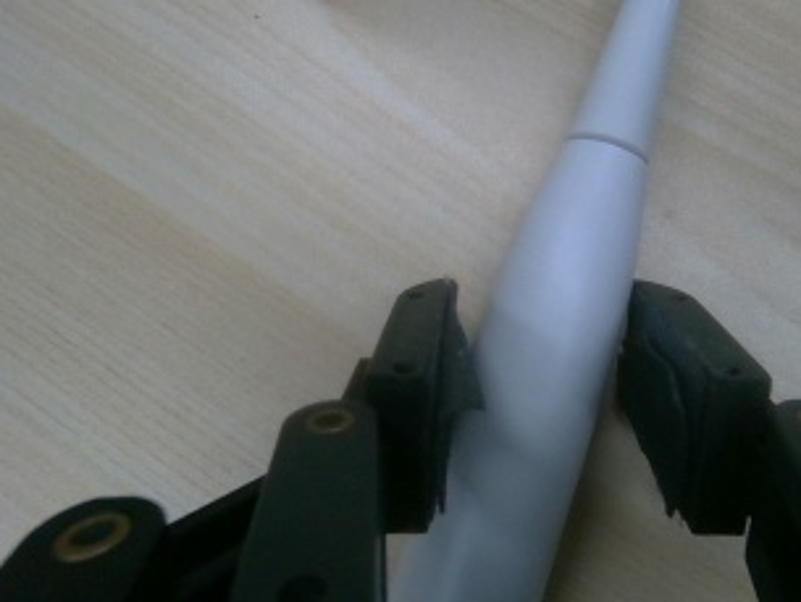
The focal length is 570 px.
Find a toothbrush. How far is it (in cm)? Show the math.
Location: (602, 195)
Edges: (500, 274), (625, 313)
Size in the image = sqrt((625 - 500)**2 + (313 - 274)**2) = 131 px
Actual size ~ 2.1 cm
Distance = focal length * actual size / size in the image = 570 * 2.1 / 131 = 9.1 cm
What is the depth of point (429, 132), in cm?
12.5
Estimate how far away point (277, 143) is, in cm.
12.6
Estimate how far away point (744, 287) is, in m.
0.119
